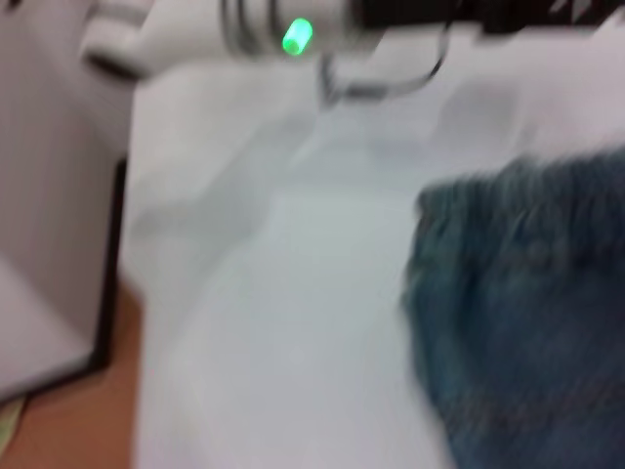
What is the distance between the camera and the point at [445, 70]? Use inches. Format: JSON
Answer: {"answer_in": 19}
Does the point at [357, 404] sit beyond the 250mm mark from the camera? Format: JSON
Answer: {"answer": true}
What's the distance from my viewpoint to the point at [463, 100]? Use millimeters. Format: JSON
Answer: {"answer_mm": 459}
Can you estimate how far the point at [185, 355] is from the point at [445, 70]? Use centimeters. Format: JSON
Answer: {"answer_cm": 30}
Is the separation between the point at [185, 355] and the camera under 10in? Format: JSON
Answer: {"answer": false}
